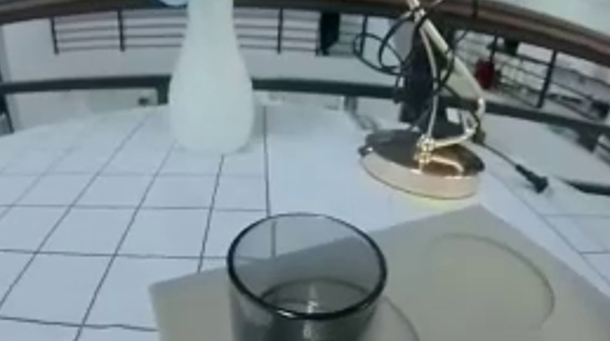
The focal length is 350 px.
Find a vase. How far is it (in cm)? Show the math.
Location: (213, 111)
Endpoints: (177, 63), (243, 63)
Apparent span = 243 - 177 = 66 px
True span ~ 7.1 cm
Distance = focal length * true span / apparent span = 350 * 7.1 / 66 = 37.7 cm
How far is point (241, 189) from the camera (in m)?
0.342
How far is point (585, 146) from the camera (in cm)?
275.8
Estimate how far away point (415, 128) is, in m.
0.444
